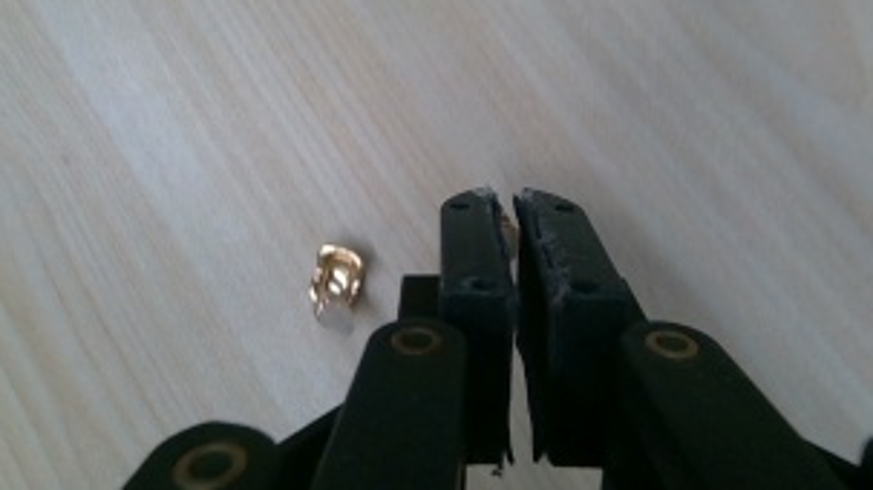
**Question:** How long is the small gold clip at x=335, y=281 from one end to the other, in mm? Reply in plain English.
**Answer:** The longest side of the small gold clip at x=335, y=281 is approximately 16 millimetres.

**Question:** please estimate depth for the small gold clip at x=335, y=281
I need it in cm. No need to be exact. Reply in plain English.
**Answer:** Along the camera's viewing axis, the small gold clip at x=335, y=281 is 12 centimetres out.

